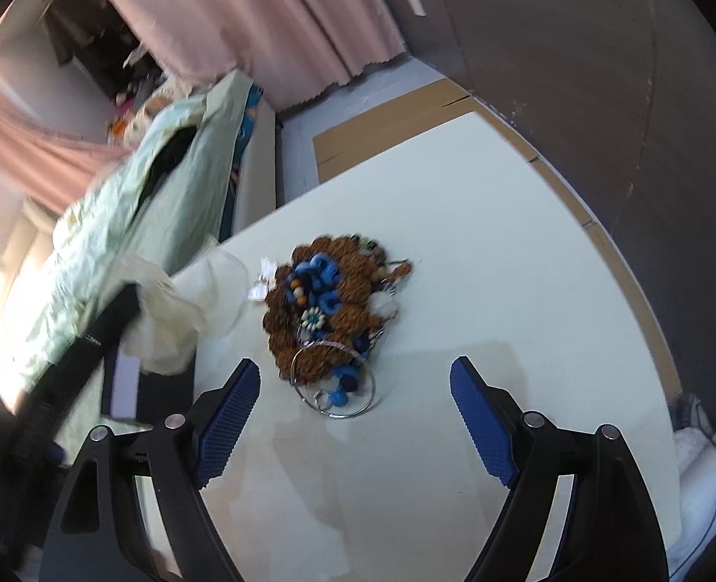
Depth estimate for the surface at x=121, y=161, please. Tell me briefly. Estimated at 48.3 inches.
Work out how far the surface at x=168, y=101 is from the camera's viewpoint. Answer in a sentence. It's roughly 46.4 inches from the lens.
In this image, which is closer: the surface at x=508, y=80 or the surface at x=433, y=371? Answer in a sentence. The surface at x=433, y=371 is closer to the camera.
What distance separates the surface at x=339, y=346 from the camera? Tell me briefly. Estimated at 6.5 inches.
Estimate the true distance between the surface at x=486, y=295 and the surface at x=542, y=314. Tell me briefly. Just about 1.4 inches.
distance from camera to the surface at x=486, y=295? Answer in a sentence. I'd estimate 6.4 inches.
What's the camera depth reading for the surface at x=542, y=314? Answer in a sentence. It's about 5.5 inches away.
